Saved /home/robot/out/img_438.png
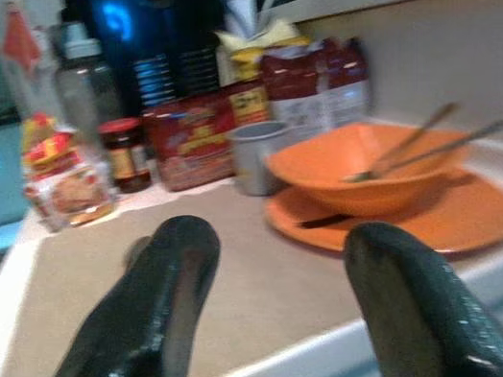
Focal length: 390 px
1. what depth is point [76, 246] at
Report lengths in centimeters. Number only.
44.9
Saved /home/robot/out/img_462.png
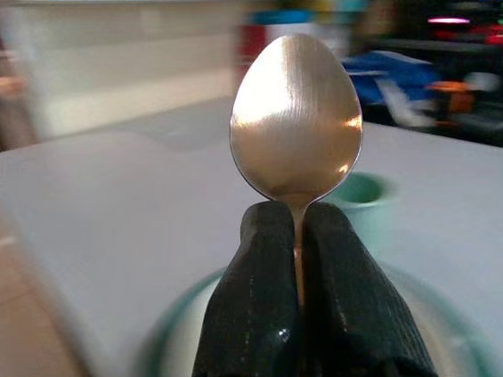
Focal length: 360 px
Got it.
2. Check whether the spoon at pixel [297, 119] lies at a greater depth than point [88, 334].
no
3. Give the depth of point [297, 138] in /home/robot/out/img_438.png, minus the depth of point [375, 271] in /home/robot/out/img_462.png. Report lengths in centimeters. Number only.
52.1
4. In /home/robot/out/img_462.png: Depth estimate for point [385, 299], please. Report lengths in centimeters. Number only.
6.4
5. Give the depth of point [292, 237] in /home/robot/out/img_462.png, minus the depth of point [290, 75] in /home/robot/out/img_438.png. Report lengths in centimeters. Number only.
-48.5
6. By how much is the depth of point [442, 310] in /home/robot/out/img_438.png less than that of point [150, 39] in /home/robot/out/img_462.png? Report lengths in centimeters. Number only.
81.3
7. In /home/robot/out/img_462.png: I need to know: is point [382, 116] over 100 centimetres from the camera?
no
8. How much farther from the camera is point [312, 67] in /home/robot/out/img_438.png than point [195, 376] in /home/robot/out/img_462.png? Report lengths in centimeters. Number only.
51.0
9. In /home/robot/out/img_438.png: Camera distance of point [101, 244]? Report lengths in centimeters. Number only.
44.7
